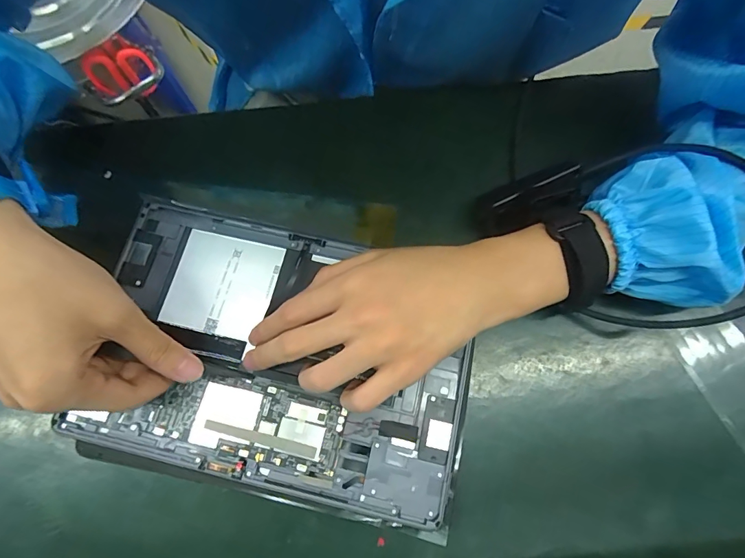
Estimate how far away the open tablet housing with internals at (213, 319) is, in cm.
27.5
